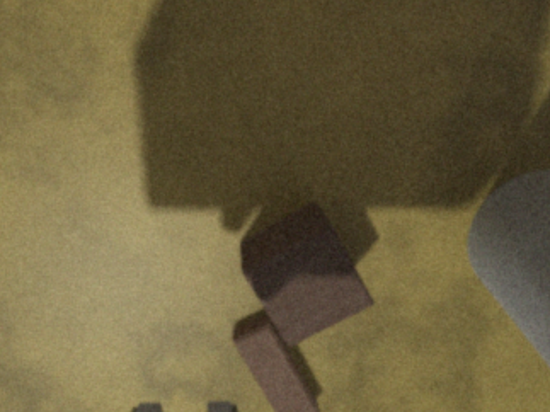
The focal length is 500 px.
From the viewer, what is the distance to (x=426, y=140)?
0.653 ft

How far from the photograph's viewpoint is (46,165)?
187 millimetres

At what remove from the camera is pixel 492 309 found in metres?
0.220

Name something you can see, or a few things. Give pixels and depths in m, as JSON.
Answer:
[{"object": "block", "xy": [275, 370], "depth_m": 0.205}]

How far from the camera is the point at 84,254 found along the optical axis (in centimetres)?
19.7

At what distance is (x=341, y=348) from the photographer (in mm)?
219

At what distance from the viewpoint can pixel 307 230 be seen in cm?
17.4

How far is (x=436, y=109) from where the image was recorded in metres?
0.196
